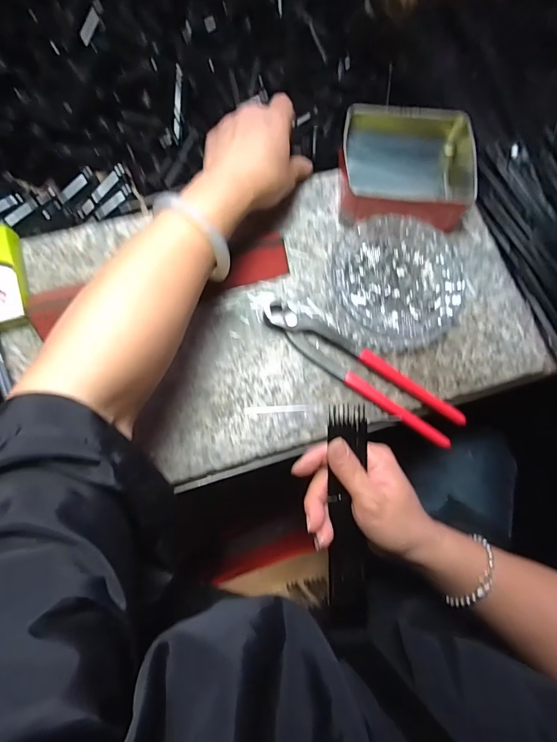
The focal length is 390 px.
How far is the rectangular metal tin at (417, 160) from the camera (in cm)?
38.4
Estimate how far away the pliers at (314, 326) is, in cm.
35.0
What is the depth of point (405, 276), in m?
0.36
